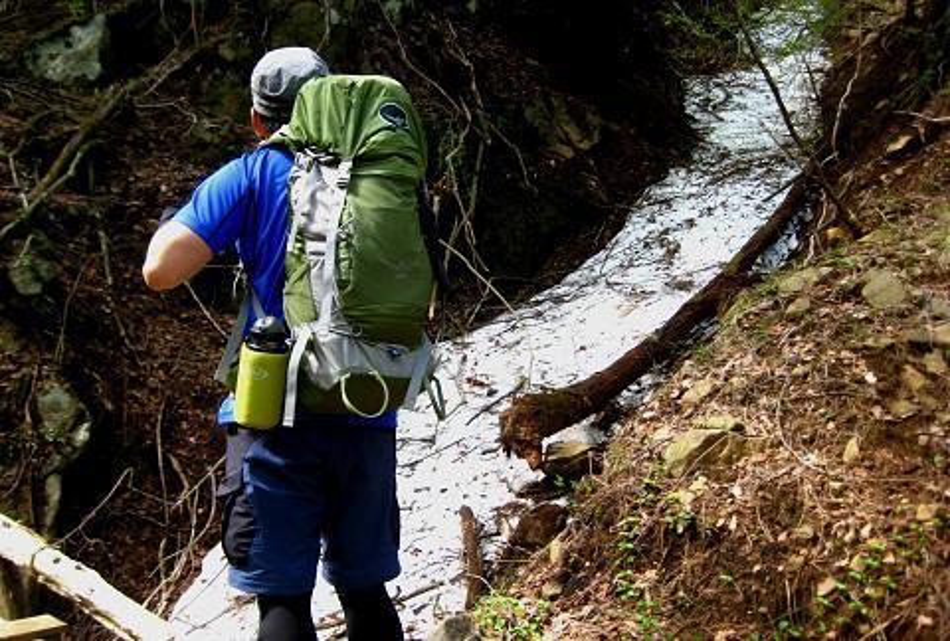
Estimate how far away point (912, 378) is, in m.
3.352
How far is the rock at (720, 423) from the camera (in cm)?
365.2
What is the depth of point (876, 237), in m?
4.410
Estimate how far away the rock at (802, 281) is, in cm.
433.2
